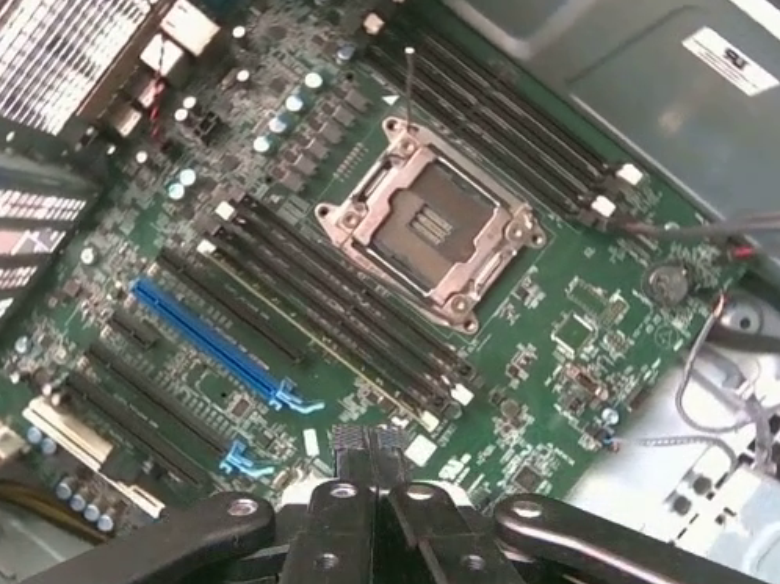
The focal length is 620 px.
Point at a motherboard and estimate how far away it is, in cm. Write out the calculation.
Pixel: (351, 227)
Edge pixels: (91, 116), (562, 495)
Span in the image = sqrt((562 - 91)^2 + (495 - 116)^2) = 605 px
True span ≈ 31.1 cm
Depth = focal length * true span / span in the image = 620 * 31.1 / 605 = 31.9 cm
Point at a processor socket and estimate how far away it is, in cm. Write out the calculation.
Pixel: (428, 223)
Edge pixels: (365, 175), (497, 276)
Span in the image = sqrt((497 - 365)^2 + (276 - 175)^2) = 166 px
True span ≈ 8.5 cm
Depth = focal length * true span / span in the image = 620 * 8.5 / 166 = 31.7 cm
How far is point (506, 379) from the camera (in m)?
0.324
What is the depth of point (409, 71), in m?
0.318
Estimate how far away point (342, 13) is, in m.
0.319
